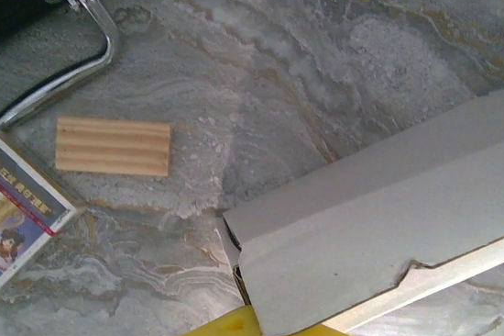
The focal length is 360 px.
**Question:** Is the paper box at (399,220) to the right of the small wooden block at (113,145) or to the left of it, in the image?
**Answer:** right

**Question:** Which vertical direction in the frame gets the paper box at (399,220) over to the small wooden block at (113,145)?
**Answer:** up

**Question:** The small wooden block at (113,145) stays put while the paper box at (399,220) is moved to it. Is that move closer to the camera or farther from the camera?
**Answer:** farther

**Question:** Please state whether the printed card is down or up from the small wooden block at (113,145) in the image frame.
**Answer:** down

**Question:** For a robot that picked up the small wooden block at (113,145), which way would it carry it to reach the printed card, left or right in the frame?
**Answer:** left

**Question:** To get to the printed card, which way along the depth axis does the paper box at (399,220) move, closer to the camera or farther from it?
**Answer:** farther

